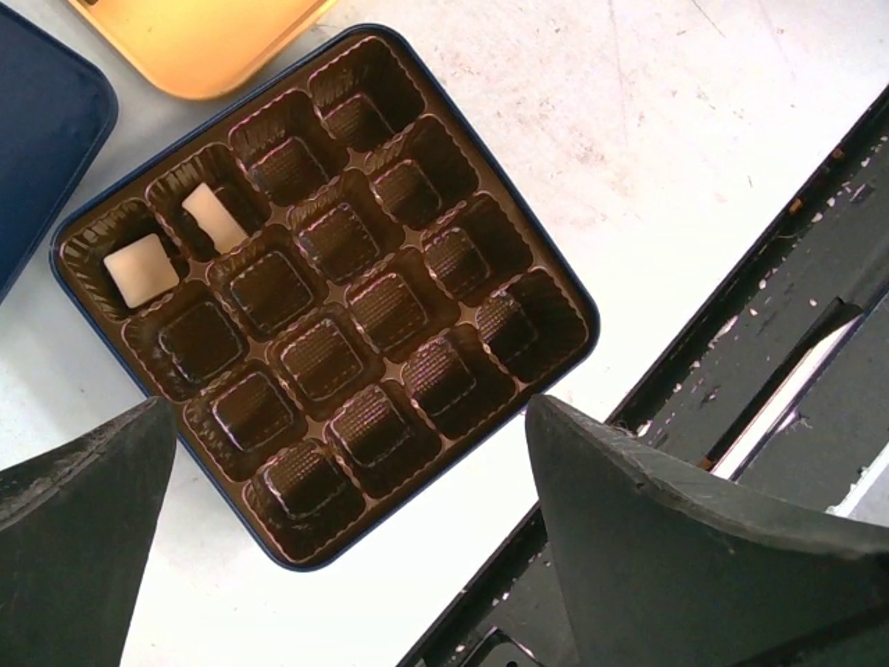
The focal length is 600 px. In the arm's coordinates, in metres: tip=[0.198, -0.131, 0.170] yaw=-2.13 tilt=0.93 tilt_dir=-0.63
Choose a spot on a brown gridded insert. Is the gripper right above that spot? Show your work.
Brown gridded insert: at (343, 346)
Where the gripper would land: (323, 384)
Offset right in the image ≈ 0.010 m
Offset up in the image ≈ 0.019 m
Image right, in the arm's axes = (cos(yaw), sin(yaw)) = (cos(-2.13), sin(-2.13)) = (-0.531, -0.848)
Image up, in the arm's axes = (-sin(yaw), cos(yaw)) = (0.848, -0.531)
Move = offset right · image right + offset up · image up = 0.010 · (-0.531, -0.848) + 0.019 · (0.848, -0.531) = (0.011, -0.019) m
New position = tip + move = (0.198, -0.131) + (0.011, -0.019) = (0.209, -0.150) m
Length of the move = √(0.011² + (-0.019)²) = 0.022 m
Lined up (within 0.02 m)? 0.022 ≥ 0.02, so no
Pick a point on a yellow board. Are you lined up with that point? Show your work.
Yellow board: at (196, 45)
Where the gripper would land: (323, 384)
Offset right in the image ≈ -0.066 m
Offset up in the image ≈ 0.176 m
Image right, in the arm's axes = (cos(yaw), sin(yaw)) = (cos(-2.13), sin(-2.13)) = (-0.531, -0.848)
Image up, in the arm's axes = (-sin(yaw), cos(yaw)) = (0.848, -0.531)
Move = offset right · image right + offset up · image up = -0.066 · (-0.531, -0.848) + 0.176 · (0.848, -0.531) = (0.184, -0.037) m
New position = tip + move = (0.198, -0.131) + (0.184, -0.037) = (0.382, -0.168) m
Length of the move = √(0.184² + (-0.037)²) = 0.188 m
Lined up (within 0.02 m)? 0.188 ≥ 0.02, so no
